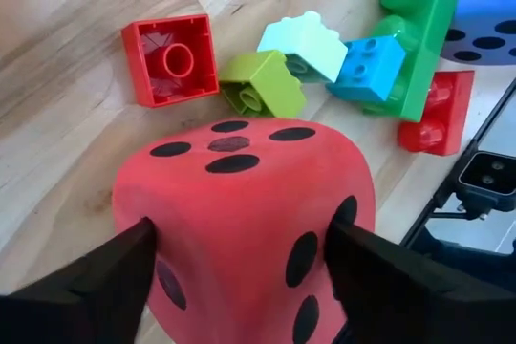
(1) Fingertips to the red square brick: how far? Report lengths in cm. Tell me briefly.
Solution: roughly 7.4 cm
